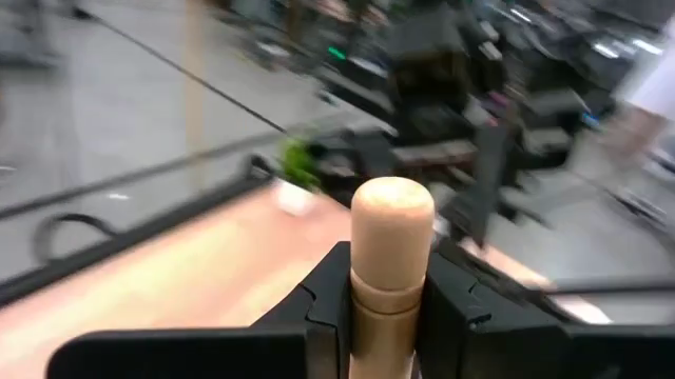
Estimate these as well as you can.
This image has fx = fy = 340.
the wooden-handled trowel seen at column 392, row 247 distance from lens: 7 cm
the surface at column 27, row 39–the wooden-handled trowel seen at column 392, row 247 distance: 348 cm
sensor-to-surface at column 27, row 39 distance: 246 cm
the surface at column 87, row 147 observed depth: 194 cm
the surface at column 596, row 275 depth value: 254 cm
